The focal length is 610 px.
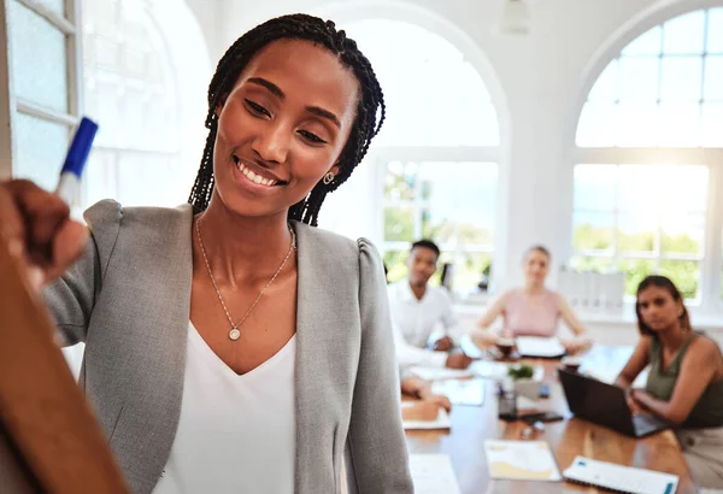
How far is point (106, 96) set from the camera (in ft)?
10.8

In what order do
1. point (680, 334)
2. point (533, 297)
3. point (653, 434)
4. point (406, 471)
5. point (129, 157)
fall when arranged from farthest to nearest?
point (533, 297)
point (129, 157)
point (680, 334)
point (653, 434)
point (406, 471)

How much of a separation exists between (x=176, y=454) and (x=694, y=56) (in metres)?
5.31

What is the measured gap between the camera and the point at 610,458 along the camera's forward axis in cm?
202

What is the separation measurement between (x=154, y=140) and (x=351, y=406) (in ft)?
11.4

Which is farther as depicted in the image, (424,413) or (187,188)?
(187,188)

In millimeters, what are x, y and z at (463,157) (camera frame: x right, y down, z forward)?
(864, -762, 5195)

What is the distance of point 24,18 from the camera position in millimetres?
1518

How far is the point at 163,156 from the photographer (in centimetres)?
408

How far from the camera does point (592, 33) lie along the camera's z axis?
4.63 metres

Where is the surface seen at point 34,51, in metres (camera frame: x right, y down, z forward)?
(-0.84, -0.50, 1.58)

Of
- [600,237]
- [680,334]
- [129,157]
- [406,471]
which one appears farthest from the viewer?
[600,237]

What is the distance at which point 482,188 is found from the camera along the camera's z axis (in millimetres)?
5250

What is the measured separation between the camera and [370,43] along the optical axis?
5.11 metres

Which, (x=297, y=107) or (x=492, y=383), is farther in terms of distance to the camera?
(x=492, y=383)

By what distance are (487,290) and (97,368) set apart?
464 centimetres

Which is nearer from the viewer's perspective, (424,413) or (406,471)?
(406,471)

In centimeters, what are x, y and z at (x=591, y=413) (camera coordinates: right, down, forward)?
(89, 65, 238)

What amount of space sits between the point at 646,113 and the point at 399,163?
2.04m

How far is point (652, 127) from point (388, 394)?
4826 mm

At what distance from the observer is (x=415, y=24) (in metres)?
4.96

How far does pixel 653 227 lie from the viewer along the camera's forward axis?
16.6ft

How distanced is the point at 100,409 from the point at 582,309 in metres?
4.72
